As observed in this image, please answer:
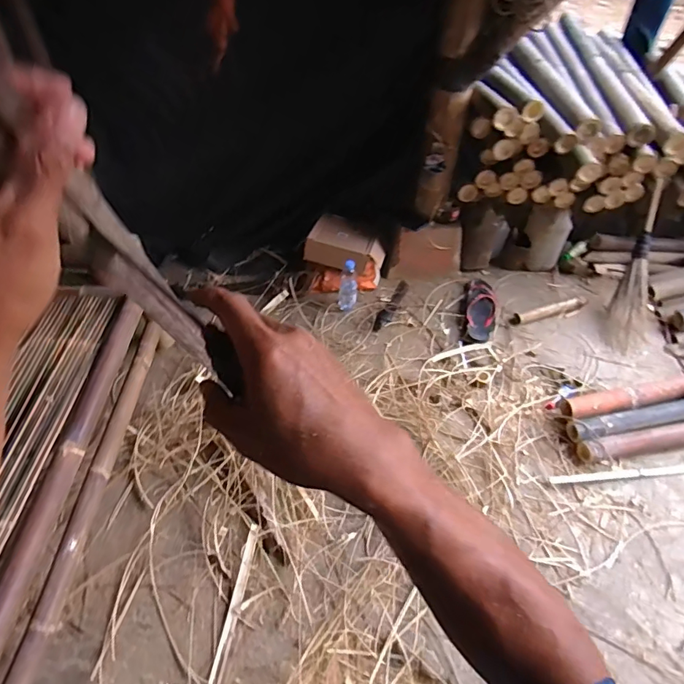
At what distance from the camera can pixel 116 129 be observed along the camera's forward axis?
174.2 cm

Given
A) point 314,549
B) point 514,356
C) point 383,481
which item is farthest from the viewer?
point 514,356

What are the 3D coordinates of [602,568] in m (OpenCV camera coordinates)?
(0.708, 0.618, 1.354)

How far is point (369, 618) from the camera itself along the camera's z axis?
1.265m

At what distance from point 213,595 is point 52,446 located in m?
0.577

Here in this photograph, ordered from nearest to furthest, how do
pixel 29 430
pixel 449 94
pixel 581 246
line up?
1. pixel 29 430
2. pixel 449 94
3. pixel 581 246

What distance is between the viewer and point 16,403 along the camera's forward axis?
1227mm

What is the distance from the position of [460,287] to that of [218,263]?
3.380 ft

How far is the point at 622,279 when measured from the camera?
1.851m

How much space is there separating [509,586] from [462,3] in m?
1.558

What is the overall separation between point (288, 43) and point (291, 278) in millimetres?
879

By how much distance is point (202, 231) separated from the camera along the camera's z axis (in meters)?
1.989

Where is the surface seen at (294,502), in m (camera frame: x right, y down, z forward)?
(-0.141, 0.473, 1.415)

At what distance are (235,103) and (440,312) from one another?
3.767 feet

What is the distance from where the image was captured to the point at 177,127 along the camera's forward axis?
5.848ft

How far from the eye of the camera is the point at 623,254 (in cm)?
203.2

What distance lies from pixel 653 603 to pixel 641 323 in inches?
37.15

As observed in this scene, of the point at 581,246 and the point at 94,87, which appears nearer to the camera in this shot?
the point at 94,87

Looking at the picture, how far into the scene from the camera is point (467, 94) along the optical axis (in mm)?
1528

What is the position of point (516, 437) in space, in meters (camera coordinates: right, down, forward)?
(0.570, 0.311, 1.605)

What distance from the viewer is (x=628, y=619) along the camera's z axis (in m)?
1.294

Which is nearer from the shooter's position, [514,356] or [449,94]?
[449,94]

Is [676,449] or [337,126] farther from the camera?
[337,126]
